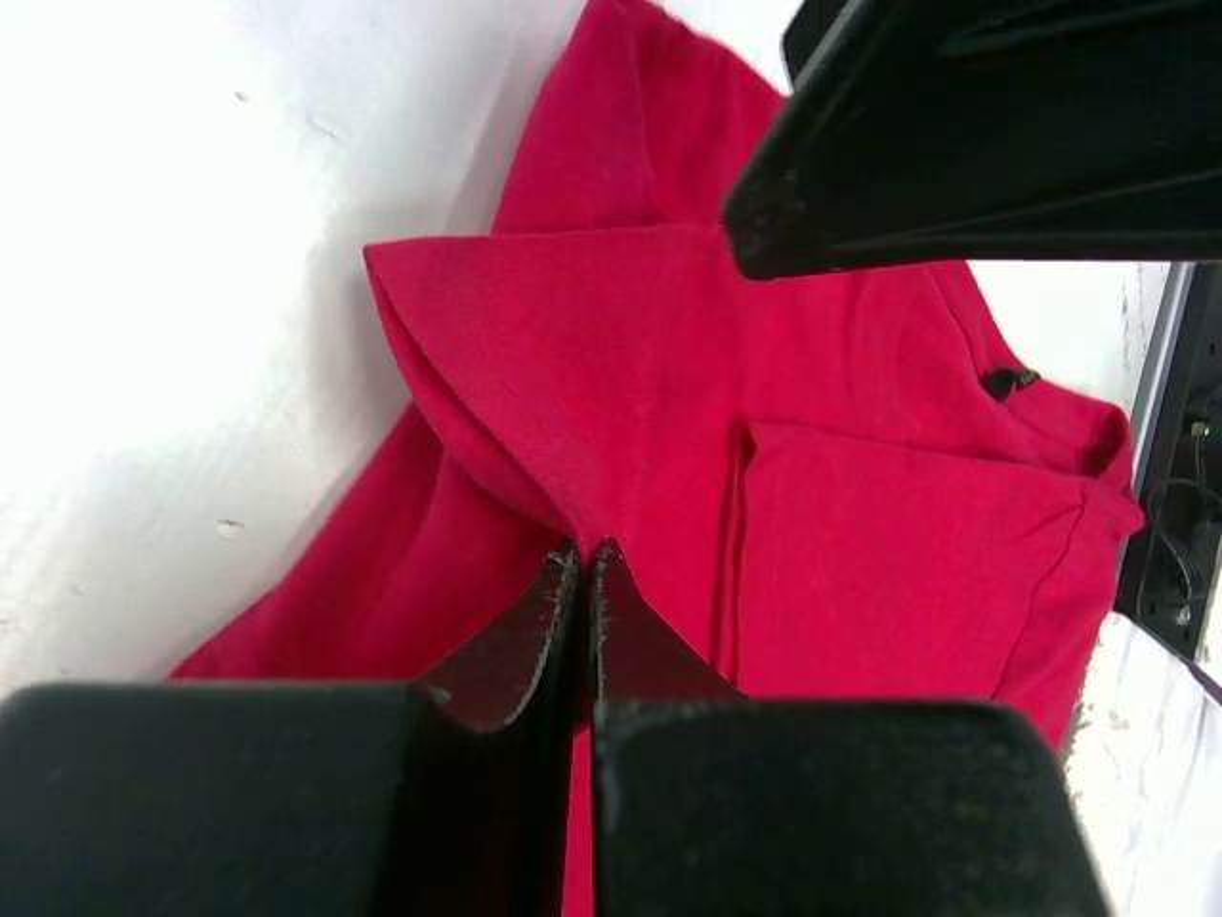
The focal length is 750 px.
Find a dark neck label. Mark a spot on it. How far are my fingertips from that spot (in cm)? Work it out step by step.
Where the fingertips would meet: at (582, 587), depth ~ 14.8 cm
Dark neck label: at (1007, 381), depth ~ 28.7 cm
Forward = object depth - fingertip depth = 28.7 - 14.8 = 13.9 cm
Right of the fingertips ~ 15.7 cm
Down from the fingertips ~ -5.7 cm
Straight-line distance = sqrt(forward**2 + right**2 + down**2) = sqrt(13.9**2 + 15.7**2 + (-5.7)**2) = 21.7 cm
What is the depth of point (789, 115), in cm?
8.7
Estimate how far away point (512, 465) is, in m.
0.156
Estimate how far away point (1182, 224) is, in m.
0.076
